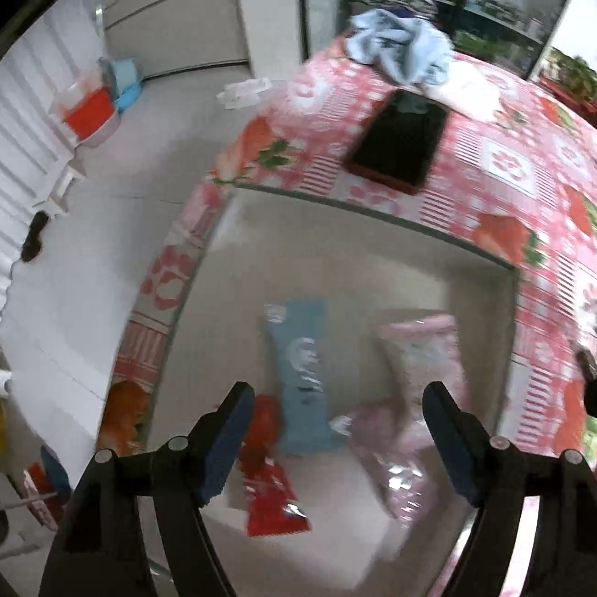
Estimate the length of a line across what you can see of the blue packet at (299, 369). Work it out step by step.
Actual span ≈ 9.4 cm
Edge pixels: (291, 301), (310, 452)
Span in pixels = √((310 - 291)² + (452 - 301)²) = 152 px
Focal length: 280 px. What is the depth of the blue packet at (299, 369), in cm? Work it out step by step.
Depth = focal length × actual span / span in pixels = 280 × 9.4 / 152 = 17.3 cm
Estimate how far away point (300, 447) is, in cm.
15.4
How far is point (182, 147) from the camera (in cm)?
88.6
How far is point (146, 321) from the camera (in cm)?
15.8
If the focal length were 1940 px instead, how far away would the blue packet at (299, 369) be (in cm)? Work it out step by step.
Depth = focal length × actual span / span in pixels = 1940 × 9.4 / 152 = 120.0 cm
